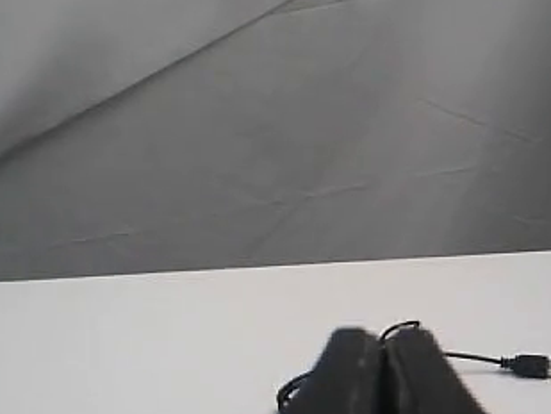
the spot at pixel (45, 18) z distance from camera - 112.6 cm.
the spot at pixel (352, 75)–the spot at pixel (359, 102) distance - 3.6 cm.
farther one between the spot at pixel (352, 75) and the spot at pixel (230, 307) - The spot at pixel (352, 75).
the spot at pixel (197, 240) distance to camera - 124.2 cm.
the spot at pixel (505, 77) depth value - 107.8 cm.
